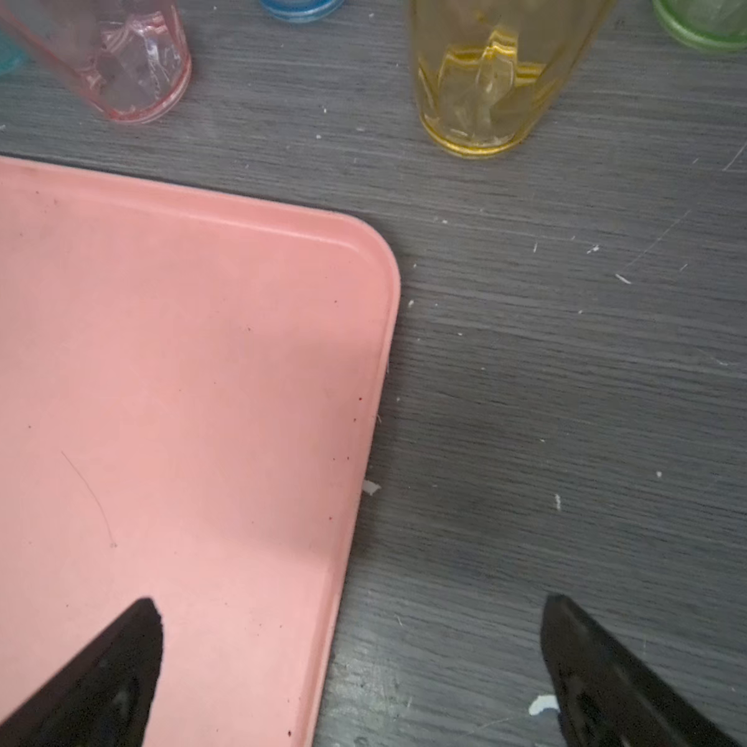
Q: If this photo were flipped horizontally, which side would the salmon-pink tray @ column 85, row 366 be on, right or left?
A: Right.
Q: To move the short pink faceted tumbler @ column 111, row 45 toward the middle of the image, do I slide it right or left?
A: Right.
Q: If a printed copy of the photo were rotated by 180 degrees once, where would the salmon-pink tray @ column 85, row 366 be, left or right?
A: Right.
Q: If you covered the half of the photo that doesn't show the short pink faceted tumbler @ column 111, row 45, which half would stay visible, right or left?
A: Left.
